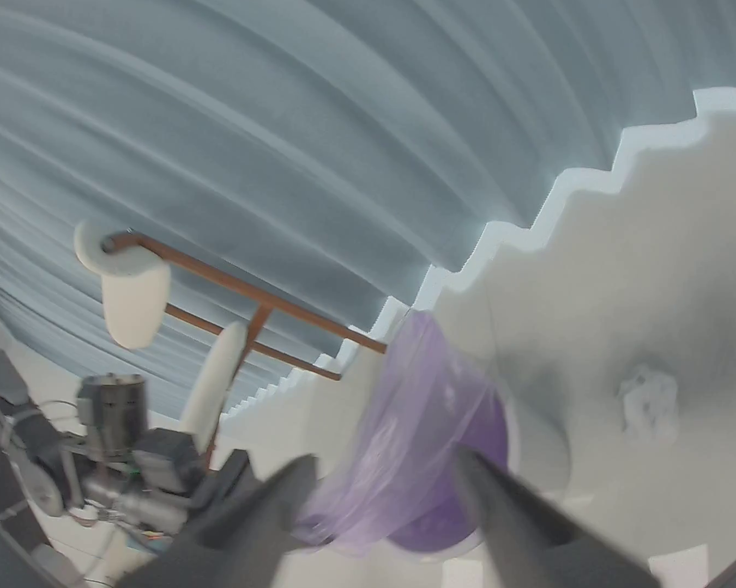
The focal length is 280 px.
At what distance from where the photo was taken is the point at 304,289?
2.683 feet

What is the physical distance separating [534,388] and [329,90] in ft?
2.113

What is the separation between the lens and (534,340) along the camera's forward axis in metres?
0.462

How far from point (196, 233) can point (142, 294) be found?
203 mm

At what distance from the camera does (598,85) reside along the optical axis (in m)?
0.360

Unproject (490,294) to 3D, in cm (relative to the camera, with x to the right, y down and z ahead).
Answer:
(27.7, -0.2, 61.1)

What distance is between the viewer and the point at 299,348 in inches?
40.26

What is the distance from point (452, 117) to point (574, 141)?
26.6cm

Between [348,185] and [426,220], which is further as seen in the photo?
[426,220]

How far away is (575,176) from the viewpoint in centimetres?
52.4

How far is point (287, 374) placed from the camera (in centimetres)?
136.1

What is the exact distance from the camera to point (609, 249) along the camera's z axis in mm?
408

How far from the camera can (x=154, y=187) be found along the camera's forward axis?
59.1cm

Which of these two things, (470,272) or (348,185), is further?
(470,272)

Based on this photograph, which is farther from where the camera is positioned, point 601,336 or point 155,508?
point 601,336

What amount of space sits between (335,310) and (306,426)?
19.34 inches

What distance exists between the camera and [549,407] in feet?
1.235

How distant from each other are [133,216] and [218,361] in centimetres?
48.7

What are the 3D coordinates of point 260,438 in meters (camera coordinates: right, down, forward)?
(-0.573, 0.746, 1.342)

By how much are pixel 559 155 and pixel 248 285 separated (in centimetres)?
71.4

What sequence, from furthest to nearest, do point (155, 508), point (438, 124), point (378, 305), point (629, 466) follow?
point (378, 305), point (438, 124), point (629, 466), point (155, 508)

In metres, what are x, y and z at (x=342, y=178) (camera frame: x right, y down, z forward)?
(-0.049, -0.218, 0.521)

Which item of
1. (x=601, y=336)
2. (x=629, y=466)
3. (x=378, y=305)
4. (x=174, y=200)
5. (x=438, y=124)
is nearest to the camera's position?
(x=629, y=466)
